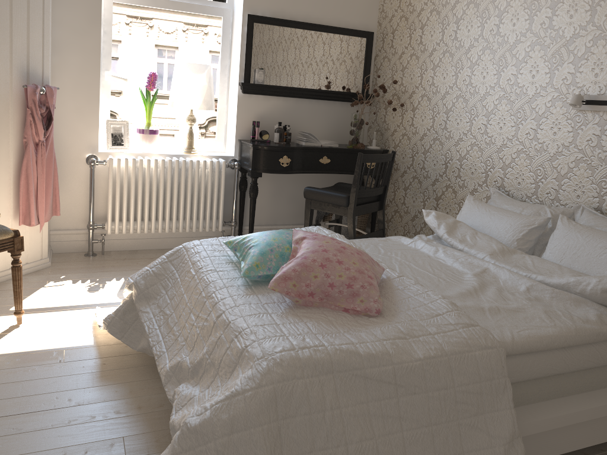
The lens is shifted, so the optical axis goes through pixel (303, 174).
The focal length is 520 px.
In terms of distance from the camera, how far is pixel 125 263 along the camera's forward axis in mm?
3432

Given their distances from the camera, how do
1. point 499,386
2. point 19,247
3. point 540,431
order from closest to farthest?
1. point 499,386
2. point 540,431
3. point 19,247

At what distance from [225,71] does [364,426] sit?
319 cm

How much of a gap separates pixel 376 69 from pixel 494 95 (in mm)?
1362

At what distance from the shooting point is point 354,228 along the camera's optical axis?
3236mm

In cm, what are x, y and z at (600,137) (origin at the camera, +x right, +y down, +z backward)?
(137, -17, -241)

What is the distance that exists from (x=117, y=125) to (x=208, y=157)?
2.20 feet

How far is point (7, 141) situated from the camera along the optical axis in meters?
2.90

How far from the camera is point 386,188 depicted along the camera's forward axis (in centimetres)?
352

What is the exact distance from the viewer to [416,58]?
147 inches

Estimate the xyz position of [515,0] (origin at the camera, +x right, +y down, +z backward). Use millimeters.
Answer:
(1171, -962, -2891)

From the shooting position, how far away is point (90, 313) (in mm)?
2629

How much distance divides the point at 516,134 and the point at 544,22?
23.5 inches

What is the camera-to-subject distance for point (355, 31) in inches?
163

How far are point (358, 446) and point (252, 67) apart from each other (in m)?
3.03

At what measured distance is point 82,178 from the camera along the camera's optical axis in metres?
3.53

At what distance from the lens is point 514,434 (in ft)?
4.55

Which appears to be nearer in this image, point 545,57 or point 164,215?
point 545,57

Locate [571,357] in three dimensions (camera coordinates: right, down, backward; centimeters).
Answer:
(85, 58, -166)

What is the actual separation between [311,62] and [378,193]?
125 cm

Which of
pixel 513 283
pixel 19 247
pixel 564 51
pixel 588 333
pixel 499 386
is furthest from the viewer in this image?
pixel 564 51

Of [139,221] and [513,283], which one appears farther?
[139,221]

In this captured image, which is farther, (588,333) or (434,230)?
(434,230)
